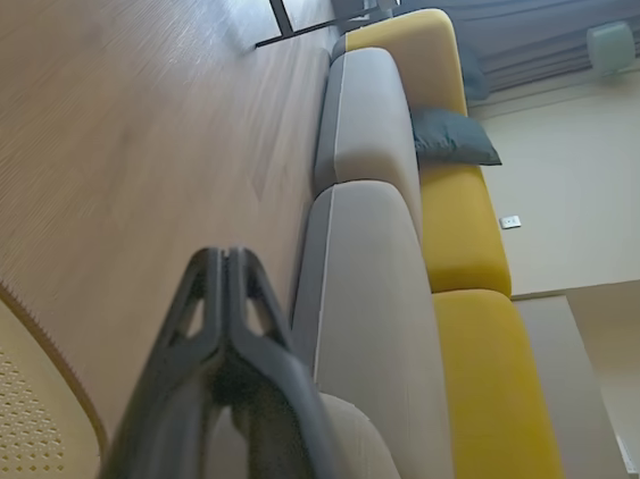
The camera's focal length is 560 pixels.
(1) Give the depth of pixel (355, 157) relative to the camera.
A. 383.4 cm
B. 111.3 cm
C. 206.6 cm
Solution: C
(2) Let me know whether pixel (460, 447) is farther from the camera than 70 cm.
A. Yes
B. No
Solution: A
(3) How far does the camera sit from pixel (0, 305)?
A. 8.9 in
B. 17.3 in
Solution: B
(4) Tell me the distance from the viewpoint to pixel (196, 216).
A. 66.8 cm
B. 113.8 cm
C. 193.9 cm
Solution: B
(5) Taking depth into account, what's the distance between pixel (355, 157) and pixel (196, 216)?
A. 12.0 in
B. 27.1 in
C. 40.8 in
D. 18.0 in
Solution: C
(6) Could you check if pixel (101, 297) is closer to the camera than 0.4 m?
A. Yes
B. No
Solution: B
